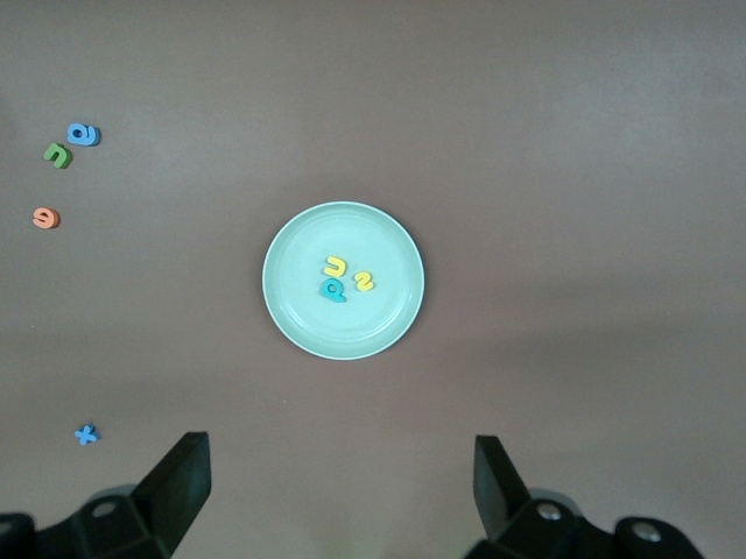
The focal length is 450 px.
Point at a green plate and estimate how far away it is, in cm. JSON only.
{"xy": [293, 313], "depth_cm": 57.6}
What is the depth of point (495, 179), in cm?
55.5
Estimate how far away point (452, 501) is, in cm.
63.8
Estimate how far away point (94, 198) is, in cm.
56.1
